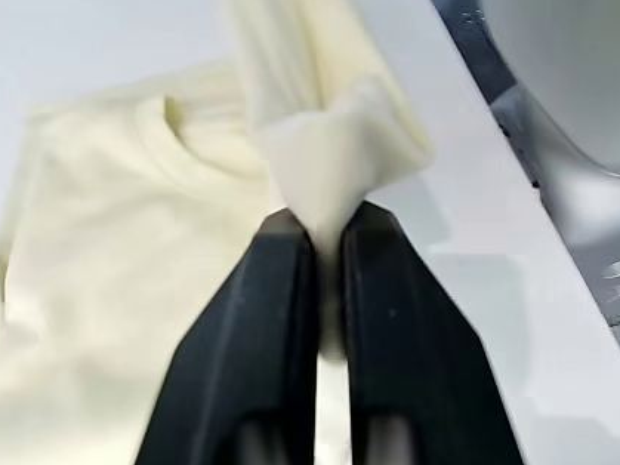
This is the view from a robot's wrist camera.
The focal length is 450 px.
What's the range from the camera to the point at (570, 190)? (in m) 0.213m
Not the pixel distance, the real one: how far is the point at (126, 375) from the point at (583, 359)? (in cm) 17.9cm
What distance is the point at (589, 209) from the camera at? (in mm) 213mm
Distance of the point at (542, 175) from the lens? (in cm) 22.4cm
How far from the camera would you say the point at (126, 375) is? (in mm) 198mm
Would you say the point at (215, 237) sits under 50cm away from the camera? Yes
